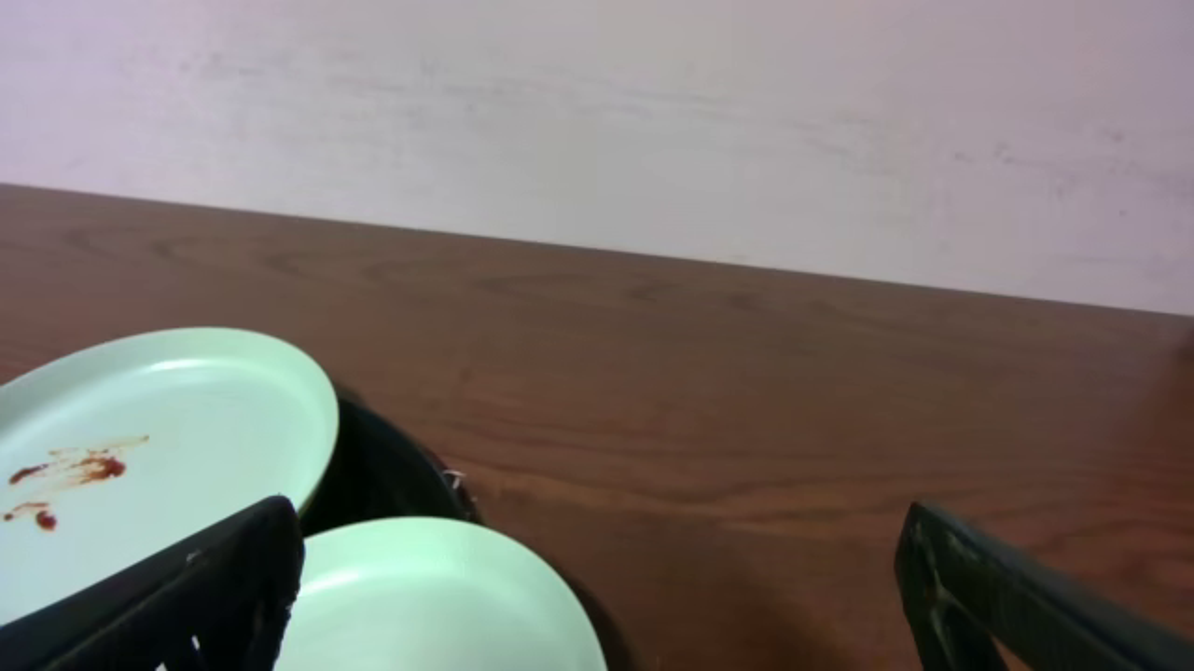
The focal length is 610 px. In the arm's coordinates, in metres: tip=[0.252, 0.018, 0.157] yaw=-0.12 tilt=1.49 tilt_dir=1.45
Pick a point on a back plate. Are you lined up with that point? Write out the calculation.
Back plate: pixel (159, 438)
Spot straight below the gripper: below the picture
Gap right in the picture ≈ -0.219 m
Gap up in the picture ≈ 0.176 m
Picture right, in the arm's axes = (cos(yaw), sin(yaw)) = (cos(-0.12), sin(-0.12)) = (0.993, -0.120)
Picture up, in the arm's axes = (-sin(yaw), cos(yaw)) = (0.120, 0.993)
Move = gap right × picture right + gap up × picture up = -0.219 × (0.993, -0.120) + 0.176 × (0.120, 0.993) = (-0.196, 0.201) m
Goal = tip + move = (0.252, 0.018) + (-0.196, 0.201) = (0.056, 0.219) m
Distance to move = √((-0.196)² + 0.201²) = 0.281 m
Lined up (within 0.02 m)? 0.281 ≥ 0.02, so no
